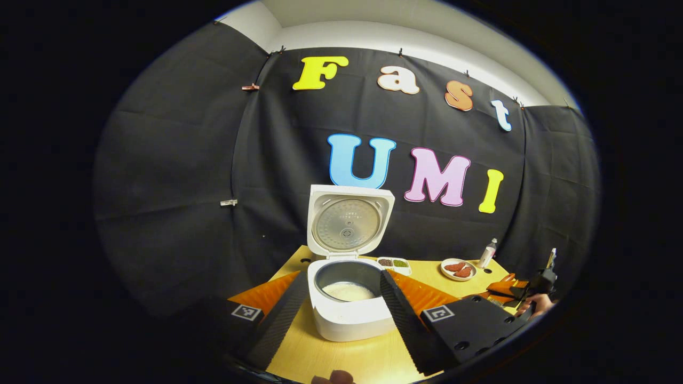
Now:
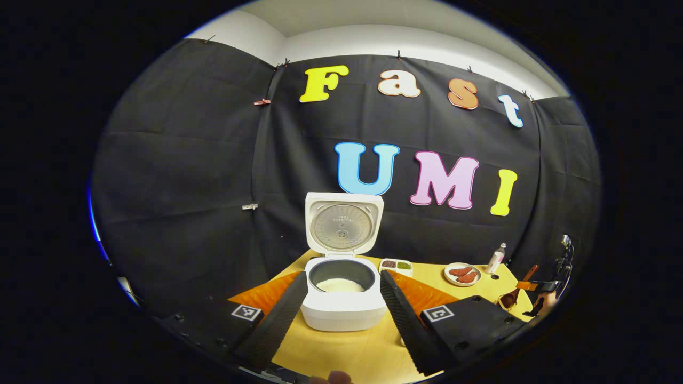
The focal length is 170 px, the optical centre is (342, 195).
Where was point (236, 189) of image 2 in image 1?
[214, 182]
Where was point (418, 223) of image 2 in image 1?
[411, 220]
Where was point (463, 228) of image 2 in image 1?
[454, 224]
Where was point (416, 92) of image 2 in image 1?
[415, 89]
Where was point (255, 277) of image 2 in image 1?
[237, 282]
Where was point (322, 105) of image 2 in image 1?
[316, 94]
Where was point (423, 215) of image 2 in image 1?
[416, 212]
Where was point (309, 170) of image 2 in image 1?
[297, 163]
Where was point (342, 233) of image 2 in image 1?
[348, 231]
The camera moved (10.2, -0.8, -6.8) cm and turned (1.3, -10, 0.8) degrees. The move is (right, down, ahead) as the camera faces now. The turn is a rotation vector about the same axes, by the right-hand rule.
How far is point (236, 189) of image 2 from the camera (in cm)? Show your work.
In image 1: (214, 182)
Lens distortion: too large to triangulate
Depth ≈ 83.8 cm
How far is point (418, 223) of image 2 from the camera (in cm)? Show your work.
In image 1: (411, 220)
Lens distortion: too large to triangulate
Depth ≈ 81.1 cm
